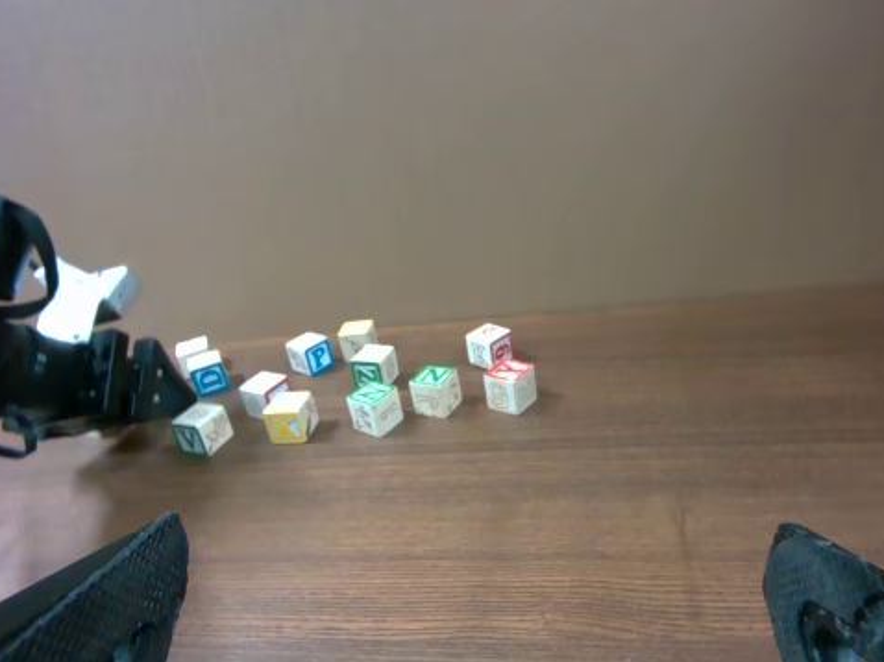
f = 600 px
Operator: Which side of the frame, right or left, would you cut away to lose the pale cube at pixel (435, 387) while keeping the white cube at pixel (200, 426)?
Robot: right
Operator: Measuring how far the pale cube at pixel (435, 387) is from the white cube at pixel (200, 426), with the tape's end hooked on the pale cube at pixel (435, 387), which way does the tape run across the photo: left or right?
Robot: left
